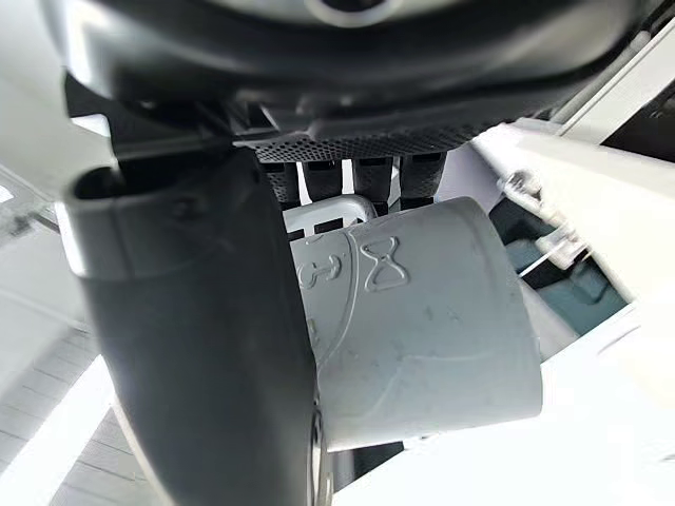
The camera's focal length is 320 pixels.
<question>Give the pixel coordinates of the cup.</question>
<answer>x=423, y=306</answer>
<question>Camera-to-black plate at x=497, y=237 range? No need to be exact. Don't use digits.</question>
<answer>black plate not visible</answer>
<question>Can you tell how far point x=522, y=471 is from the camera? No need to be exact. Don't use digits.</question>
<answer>eighty-one centimetres</answer>
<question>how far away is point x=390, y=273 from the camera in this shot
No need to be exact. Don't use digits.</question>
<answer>nine centimetres</answer>
